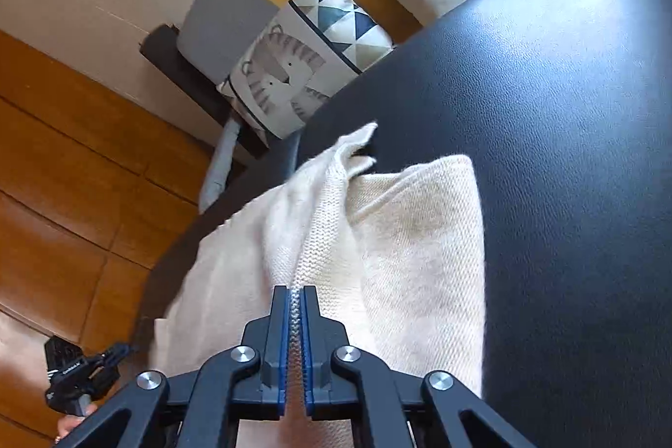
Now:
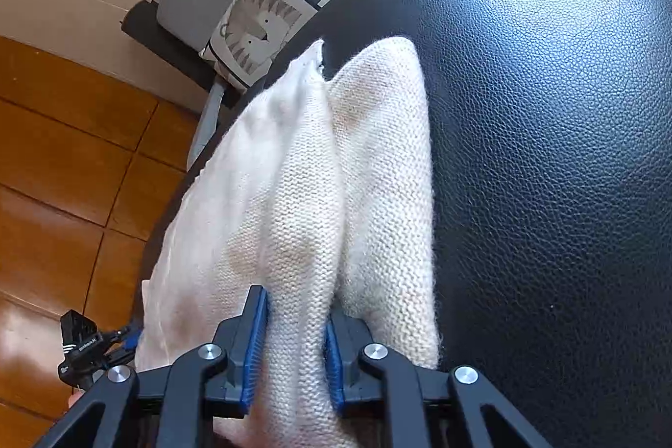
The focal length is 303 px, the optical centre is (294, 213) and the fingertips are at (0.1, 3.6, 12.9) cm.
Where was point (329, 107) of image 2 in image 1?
[390, 209]
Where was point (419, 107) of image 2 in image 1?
[480, 235]
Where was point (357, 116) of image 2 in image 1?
[421, 229]
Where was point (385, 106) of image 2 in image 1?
[452, 232]
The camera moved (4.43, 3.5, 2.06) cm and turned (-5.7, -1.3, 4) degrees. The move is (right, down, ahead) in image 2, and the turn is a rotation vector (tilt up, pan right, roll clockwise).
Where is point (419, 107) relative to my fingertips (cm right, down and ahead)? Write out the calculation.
Same point in image 1: (480, 235)
Lens distortion: too large to triangulate
Estimated depth ≈ 11.5 cm
Right of the camera ≈ 5.3 cm
Down from the camera ≈ -4.5 cm
Offset = (right, down, depth) − fingertips = (5.3, -4.5, 11.5) − (0.1, 3.6, 12.9) = (5.2, -8.1, -1.4) cm
Would closing now pinch that exact spot? no
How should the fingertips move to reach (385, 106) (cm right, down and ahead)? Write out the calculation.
Same point in image 1: (452, 232)
Lens distortion: too large to triangulate
Estimated depth ≈ 12.2 cm
Right of the camera ≈ 4.0 cm
Down from the camera ≈ -4.6 cm
Offset = (right, down, depth) − fingertips = (4.0, -4.6, 12.2) − (0.1, 3.6, 12.9) = (3.9, -8.2, -0.7) cm
Would closing now pinch that exact spot? no
